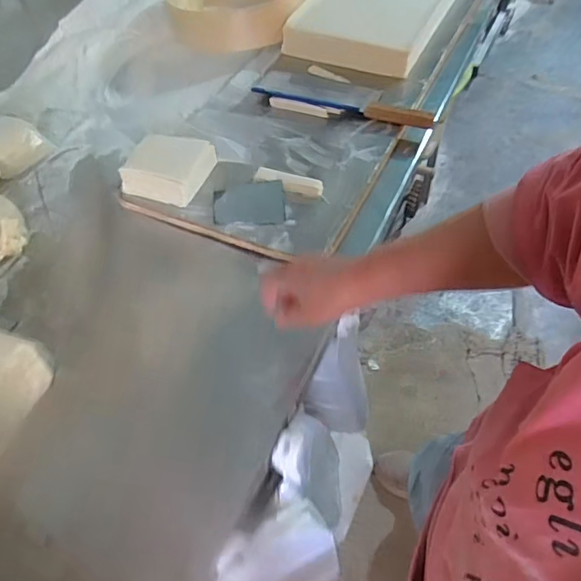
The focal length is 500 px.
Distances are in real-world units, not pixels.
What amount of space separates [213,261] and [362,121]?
377 mm

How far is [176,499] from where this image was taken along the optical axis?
1.783 feet

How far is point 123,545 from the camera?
51.2 cm

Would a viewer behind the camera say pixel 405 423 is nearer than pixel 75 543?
No

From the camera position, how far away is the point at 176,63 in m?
1.030

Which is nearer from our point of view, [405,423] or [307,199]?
[307,199]

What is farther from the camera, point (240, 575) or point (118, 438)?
point (118, 438)

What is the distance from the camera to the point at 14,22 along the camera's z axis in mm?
1041

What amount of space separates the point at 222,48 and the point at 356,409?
0.756 metres

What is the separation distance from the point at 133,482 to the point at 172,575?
0.349ft

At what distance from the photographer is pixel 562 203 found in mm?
309

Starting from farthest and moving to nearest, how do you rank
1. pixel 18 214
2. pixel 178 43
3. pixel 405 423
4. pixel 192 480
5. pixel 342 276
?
pixel 405 423 → pixel 178 43 → pixel 18 214 → pixel 192 480 → pixel 342 276

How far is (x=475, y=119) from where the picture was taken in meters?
2.394

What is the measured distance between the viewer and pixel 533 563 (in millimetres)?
207

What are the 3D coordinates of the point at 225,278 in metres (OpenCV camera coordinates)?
(-0.087, -0.018, 0.707)

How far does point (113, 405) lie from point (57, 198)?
1.286 ft

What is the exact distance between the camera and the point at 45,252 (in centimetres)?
75.6

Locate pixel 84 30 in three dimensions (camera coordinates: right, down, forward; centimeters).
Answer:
(-42.2, -54.3, 107.0)

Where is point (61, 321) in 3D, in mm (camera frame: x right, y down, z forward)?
(-287, 39, 663)

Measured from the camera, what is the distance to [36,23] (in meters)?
1.098

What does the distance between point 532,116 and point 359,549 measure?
221.8 cm

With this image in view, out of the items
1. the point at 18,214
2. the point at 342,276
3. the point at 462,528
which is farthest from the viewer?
the point at 18,214
